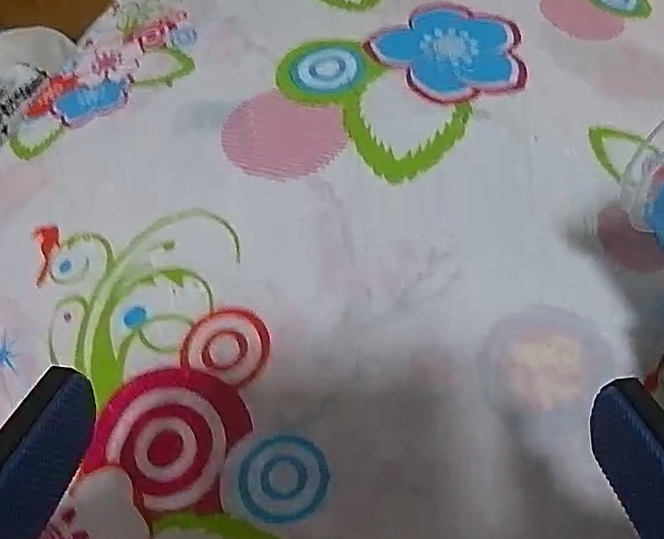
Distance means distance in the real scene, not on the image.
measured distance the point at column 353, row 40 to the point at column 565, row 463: 237 mm.
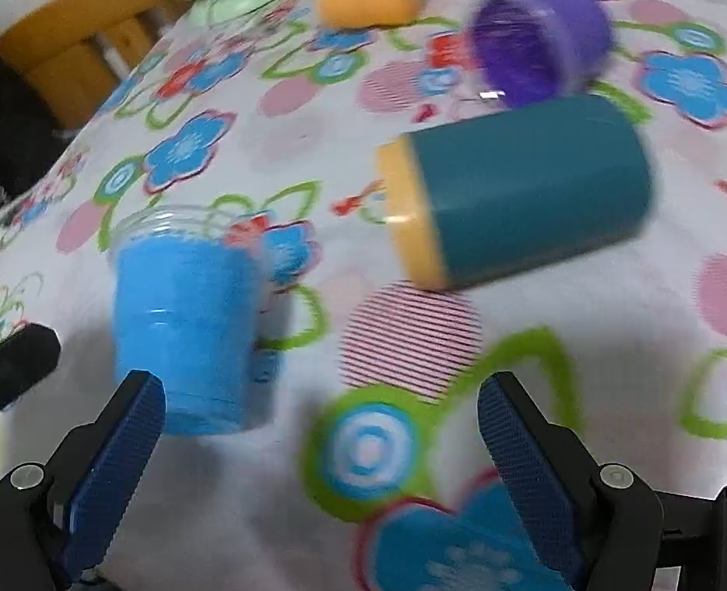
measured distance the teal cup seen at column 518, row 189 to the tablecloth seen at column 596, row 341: 67 mm.
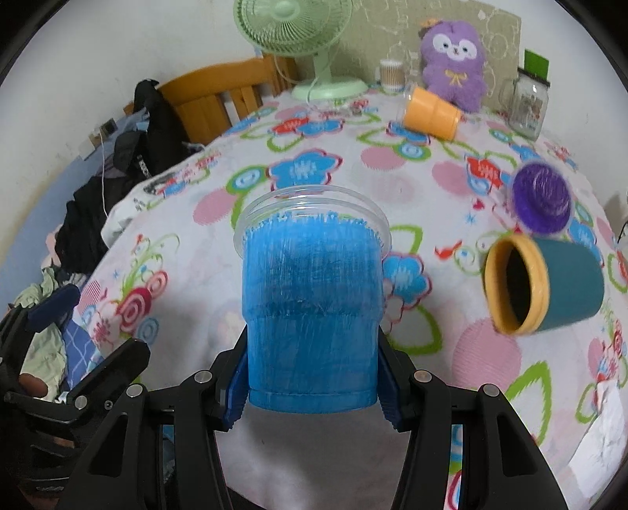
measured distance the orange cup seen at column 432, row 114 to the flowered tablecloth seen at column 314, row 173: 178 mm.
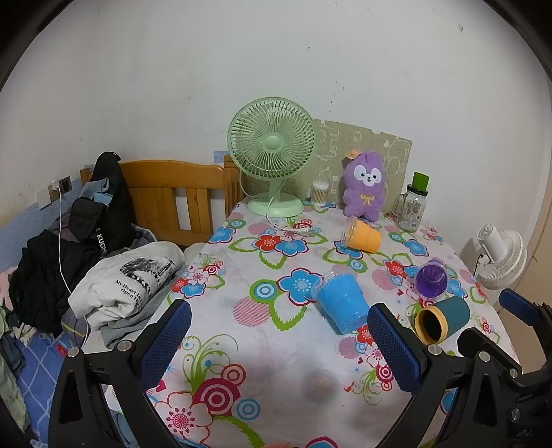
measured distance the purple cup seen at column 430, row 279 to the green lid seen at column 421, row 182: 304 mm.
